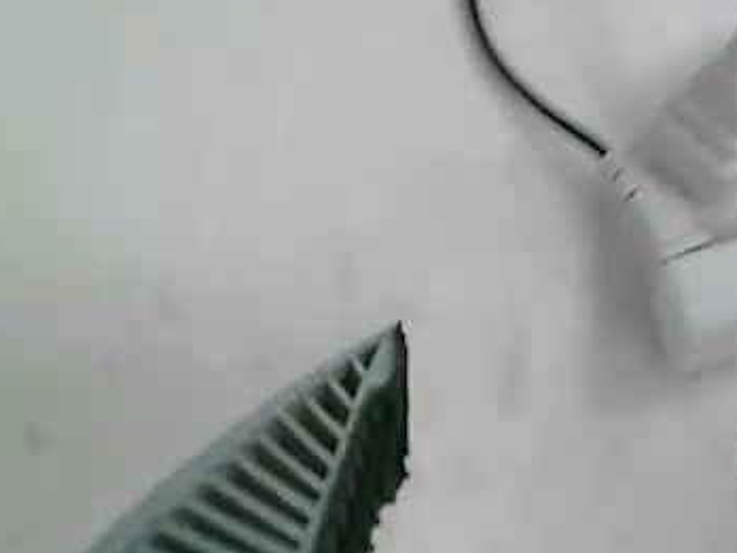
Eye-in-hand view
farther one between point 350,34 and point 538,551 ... Point 350,34.
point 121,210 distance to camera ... 274 mm.
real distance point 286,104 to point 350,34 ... 28 mm.
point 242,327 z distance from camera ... 256 mm.
